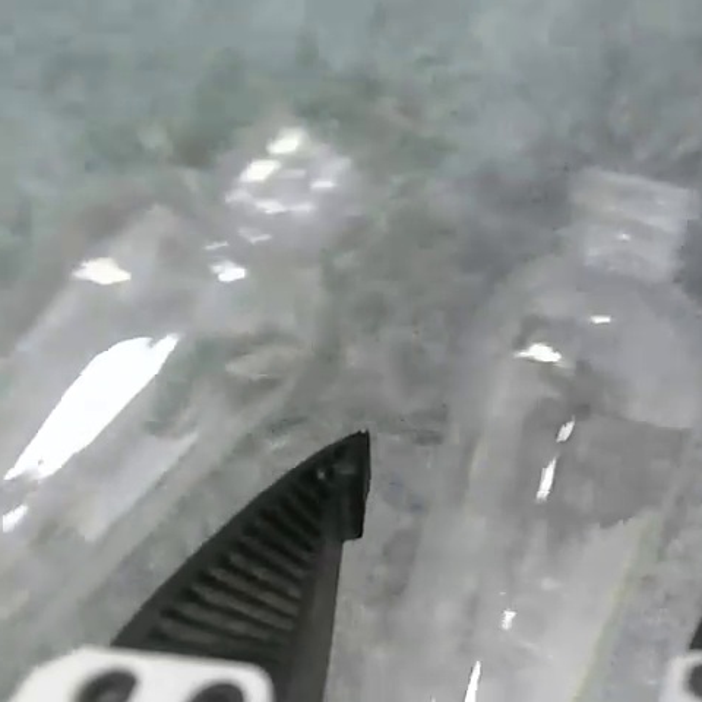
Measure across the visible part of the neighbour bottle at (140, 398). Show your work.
Physical size ≈ 5.3 cm
Edges: (24, 273), (209, 473)
Size in pixels = √((209 − 24)² + (473 − 273)²) = 272 px
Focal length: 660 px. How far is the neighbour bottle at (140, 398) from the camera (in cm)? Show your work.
Depth = focal length × physical size / size in pixels = 660 × 5.3 / 272 = 12.9 cm
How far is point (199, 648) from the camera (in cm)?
8.1
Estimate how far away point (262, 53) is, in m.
0.117
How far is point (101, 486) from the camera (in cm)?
14.2
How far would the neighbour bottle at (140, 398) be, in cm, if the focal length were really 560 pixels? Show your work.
Depth = focal length × physical size / size in pixels = 560 × 5.3 / 272 = 10.9 cm
